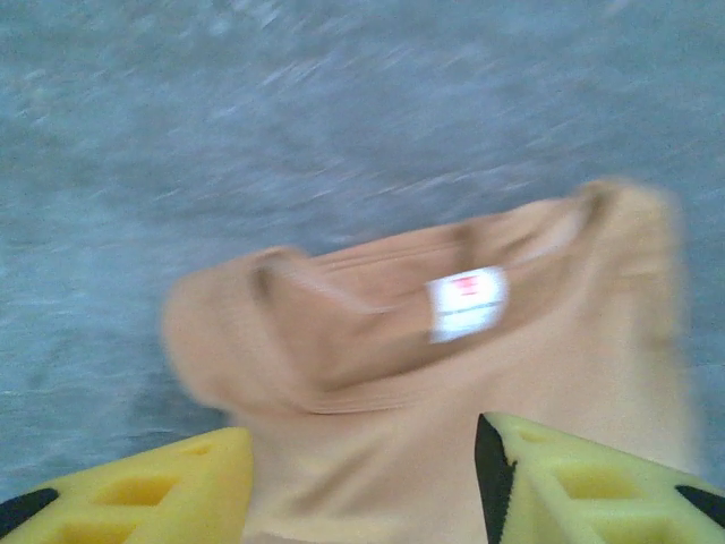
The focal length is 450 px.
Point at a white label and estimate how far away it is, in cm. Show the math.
Location: (469, 299)
Edge pixels: (460, 273), (474, 332)
Size in the image = sqrt((474 - 460)**2 + (332 - 273)**2) = 61 px
Real size ~ 2.7 cm
Distance from the camera = focal length * real size / size in the image = 450 * 2.7 / 61 = 19.9 cm
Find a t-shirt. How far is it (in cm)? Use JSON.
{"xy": [360, 357], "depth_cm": 17.5}
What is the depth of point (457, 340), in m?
0.185
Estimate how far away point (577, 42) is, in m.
0.288
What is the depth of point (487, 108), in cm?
25.6
